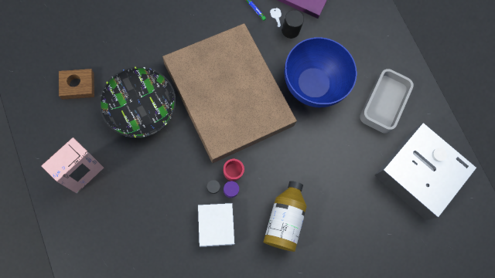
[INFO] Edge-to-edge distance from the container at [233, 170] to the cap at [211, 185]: 19 millimeters
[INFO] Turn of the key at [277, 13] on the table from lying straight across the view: 78°
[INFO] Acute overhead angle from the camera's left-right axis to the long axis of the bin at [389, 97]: 63°
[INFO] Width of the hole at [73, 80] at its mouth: 29 millimeters
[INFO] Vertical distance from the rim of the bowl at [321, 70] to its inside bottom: 71 millimeters
